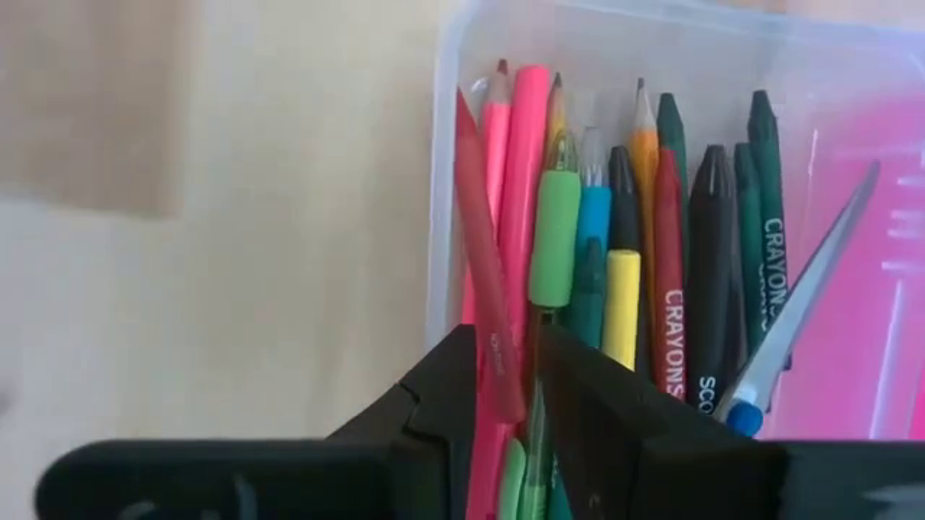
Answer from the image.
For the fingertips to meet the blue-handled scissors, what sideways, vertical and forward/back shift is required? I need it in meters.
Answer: 0.067 m right, 0.019 m down, 0.010 m forward
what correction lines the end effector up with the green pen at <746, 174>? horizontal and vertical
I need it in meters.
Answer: 0.069 m right, 0.033 m up
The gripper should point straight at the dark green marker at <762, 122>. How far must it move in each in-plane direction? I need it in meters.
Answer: 0.076 m right, 0.046 m up
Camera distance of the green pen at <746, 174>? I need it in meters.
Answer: 0.132 m
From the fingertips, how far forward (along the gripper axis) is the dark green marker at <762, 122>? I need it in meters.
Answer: 0.046 m
